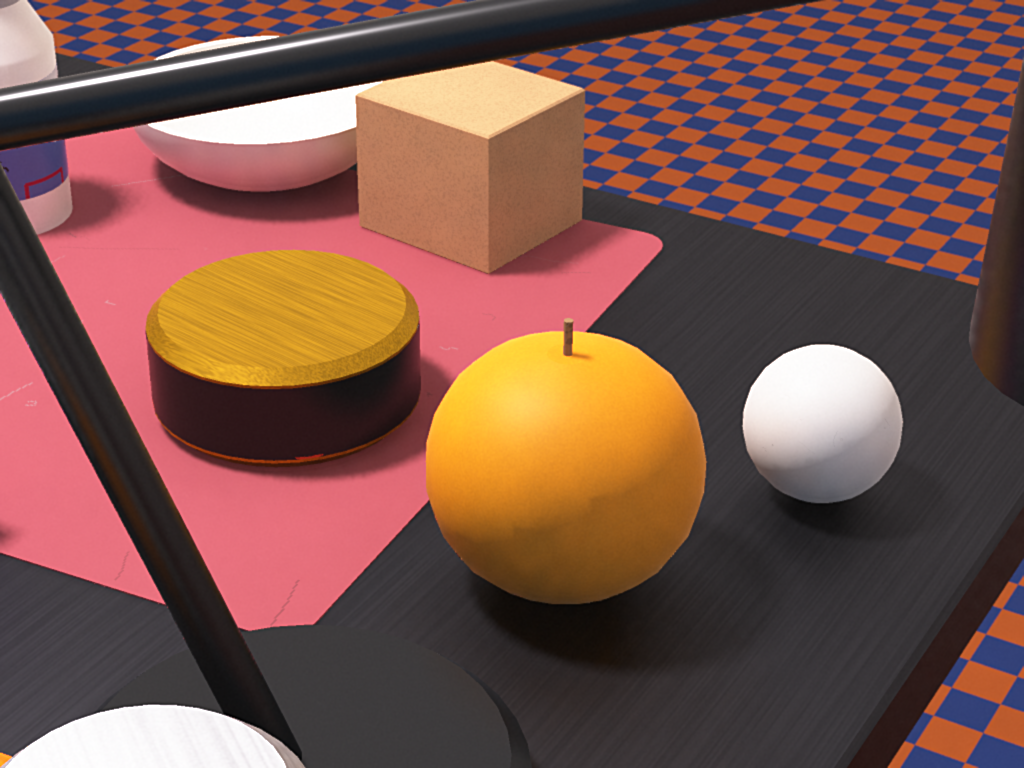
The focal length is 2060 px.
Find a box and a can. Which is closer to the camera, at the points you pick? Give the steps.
Box: pixel (471, 161), depth: about 71.7 cm
Can: pixel (284, 357), depth: about 61.3 cm
Depths: 61.3 < 71.7
Answer: can
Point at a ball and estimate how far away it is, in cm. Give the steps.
Location: (822, 424)
Opposite edges: (743, 424), (902, 424)
Size in pixels = 902 - 743 = 159 px
True size: about 4.6 cm
Distance from the camera = focal length * true size / size in pixels = 2060 * 4.6 / 159 = 59.6 cm
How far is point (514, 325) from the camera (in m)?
0.703
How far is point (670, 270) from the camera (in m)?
0.740
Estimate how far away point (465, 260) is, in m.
0.739
